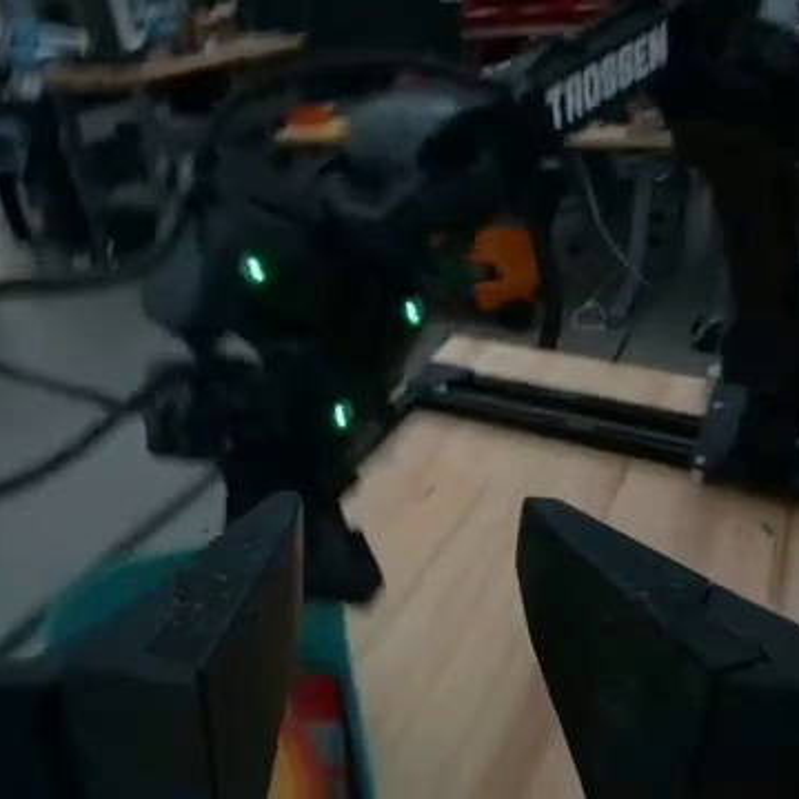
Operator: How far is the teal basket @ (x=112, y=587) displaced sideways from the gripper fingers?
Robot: left by 173 mm
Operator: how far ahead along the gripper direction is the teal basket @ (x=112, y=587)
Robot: 310 mm
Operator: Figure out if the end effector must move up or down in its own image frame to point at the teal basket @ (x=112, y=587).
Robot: down
